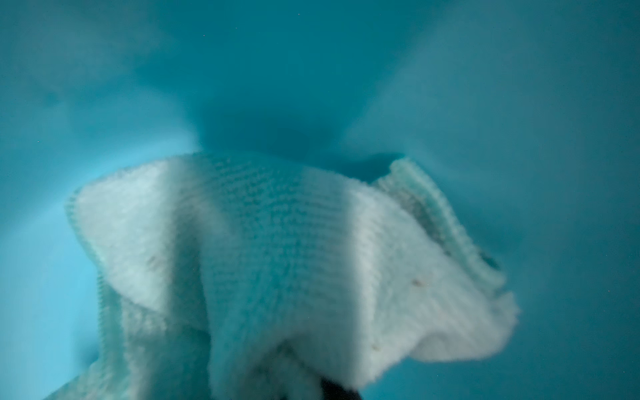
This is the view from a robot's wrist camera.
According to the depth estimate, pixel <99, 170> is 0.070 m from the camera.
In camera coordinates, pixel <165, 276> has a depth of 0.068 m.
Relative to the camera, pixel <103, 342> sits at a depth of 0.072 m.
